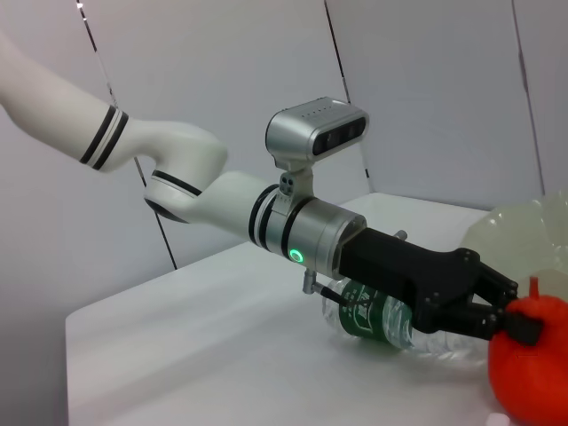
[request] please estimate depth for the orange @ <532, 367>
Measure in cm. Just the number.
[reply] 35.4
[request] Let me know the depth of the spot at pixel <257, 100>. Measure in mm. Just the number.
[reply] 978
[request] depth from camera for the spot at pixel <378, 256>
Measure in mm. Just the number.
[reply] 425
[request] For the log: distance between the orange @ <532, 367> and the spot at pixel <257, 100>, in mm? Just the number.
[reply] 729
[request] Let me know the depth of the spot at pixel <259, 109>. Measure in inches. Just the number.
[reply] 38.7
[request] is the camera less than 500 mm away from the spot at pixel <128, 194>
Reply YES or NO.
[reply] NO
